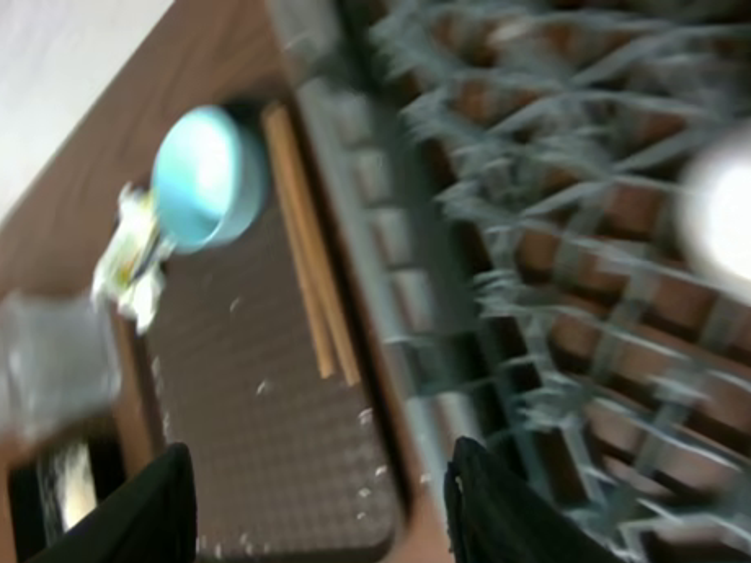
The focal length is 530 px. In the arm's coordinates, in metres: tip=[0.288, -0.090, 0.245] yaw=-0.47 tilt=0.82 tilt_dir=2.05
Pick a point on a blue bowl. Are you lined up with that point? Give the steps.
Blue bowl: at (209, 165)
Going straight down, the gripper lands at: (617, 361)
Error right in the picture ~ -0.338 m
Error up in the picture ~ 0.158 m
Picture right, in the arm's axes = (cos(yaw), sin(yaw)) = (cos(-0.47), sin(-0.47)) = (0.892, -0.453)
Picture up, in the arm's axes = (-sin(yaw), cos(yaw)) = (0.453, 0.892)
Move = error right * picture right + error up * picture up = -0.338 * (0.892, -0.453) + 0.158 * (0.453, 0.892) = (-0.230, 0.294) m
Goal = tip + move = (0.288, -0.090) + (-0.230, 0.294) = (0.058, 0.204) m
Length of the move = sqrt((-0.230)**2 + 0.294**2) = 0.373 m
Lined up (within 0.02 m)? 0.373 >= 0.02, so no
